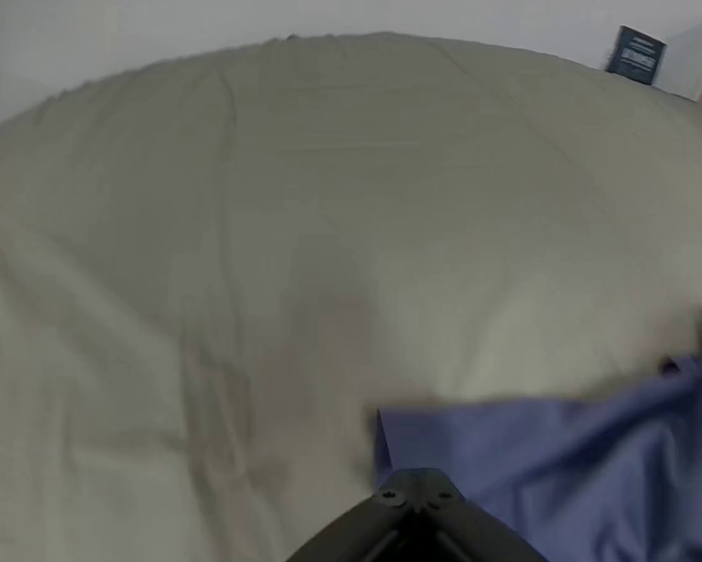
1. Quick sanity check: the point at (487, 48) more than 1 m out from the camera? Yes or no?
No
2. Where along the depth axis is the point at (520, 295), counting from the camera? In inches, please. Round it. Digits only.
8
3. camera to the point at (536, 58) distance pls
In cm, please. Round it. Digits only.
56
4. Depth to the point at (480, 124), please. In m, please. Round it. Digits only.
0.34
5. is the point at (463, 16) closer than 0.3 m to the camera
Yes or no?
No
